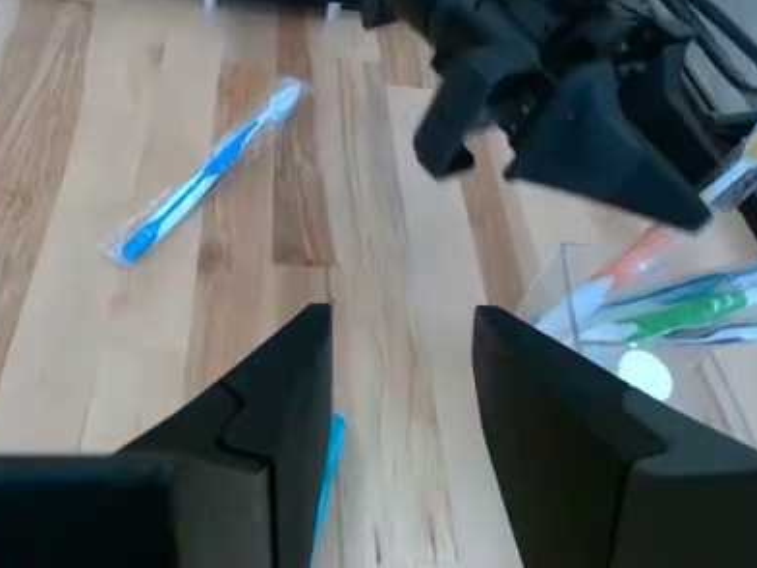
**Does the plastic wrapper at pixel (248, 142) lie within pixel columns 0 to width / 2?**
yes

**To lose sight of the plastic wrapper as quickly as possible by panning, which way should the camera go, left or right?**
right

